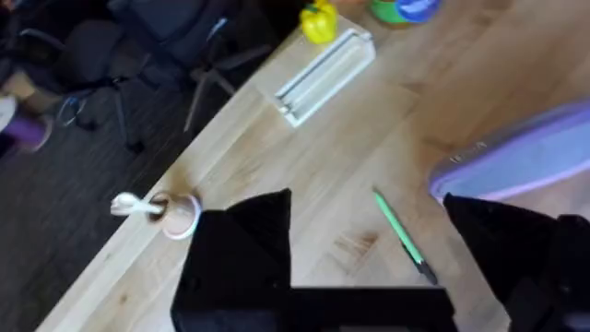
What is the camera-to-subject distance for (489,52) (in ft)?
1.548

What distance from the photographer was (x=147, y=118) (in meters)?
1.935

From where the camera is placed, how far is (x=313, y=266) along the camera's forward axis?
48.7 cm

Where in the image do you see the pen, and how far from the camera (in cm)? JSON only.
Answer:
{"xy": [403, 235], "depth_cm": 44.6}

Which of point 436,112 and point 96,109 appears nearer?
point 436,112

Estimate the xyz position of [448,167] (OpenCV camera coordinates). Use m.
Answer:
(0.191, -0.003, 0.410)

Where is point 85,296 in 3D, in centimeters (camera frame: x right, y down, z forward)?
(-40.0, 24.5, 64.8)

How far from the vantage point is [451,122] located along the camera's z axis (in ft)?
1.527

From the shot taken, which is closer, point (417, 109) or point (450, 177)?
point (450, 177)

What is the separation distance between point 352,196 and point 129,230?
443mm

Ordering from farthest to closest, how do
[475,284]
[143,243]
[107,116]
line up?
[107,116] → [143,243] → [475,284]

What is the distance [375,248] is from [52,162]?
2.419m

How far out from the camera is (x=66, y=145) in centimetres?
217.7

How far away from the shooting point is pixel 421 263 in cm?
43.0

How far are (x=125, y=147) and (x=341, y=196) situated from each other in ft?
5.604

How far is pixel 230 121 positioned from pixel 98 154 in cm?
175.1

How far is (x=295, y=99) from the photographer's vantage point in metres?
0.578

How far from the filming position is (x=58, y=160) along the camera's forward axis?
2.169m
